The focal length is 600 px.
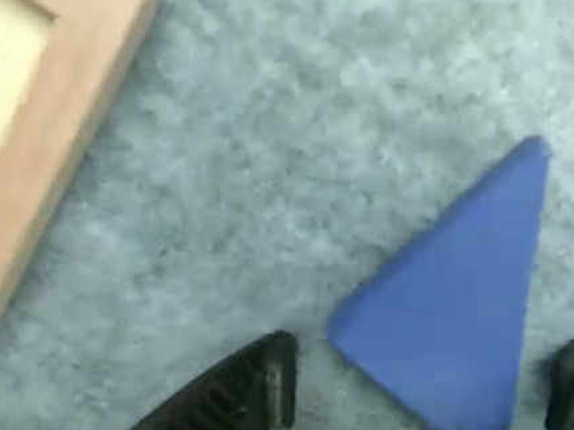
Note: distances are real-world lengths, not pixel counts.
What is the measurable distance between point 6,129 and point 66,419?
60mm

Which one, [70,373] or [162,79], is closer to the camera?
[162,79]

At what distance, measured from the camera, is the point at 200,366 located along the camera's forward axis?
0.12 m

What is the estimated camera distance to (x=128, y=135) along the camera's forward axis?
0.348 feet

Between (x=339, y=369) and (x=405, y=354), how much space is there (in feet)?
0.05

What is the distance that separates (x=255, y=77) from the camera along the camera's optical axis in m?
0.10

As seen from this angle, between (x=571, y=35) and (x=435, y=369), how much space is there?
2.39 inches

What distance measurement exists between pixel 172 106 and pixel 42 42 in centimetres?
2.1

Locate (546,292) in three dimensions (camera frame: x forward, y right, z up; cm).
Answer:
(10.7, 4.8, -1.4)

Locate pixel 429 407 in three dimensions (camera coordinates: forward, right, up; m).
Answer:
(0.110, 0.026, -0.036)

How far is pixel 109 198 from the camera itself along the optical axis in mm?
110

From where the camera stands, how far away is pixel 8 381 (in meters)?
0.12

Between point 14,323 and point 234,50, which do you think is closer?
point 234,50

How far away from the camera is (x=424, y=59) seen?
0.10 meters

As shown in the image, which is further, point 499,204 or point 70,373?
point 70,373

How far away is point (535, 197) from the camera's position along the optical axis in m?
0.09

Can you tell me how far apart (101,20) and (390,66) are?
4.4cm

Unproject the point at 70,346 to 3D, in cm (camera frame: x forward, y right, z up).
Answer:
(12.1, -4.2, -2.5)

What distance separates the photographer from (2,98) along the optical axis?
10.3 centimetres

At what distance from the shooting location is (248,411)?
3.90 inches

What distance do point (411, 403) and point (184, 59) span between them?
2.86 inches
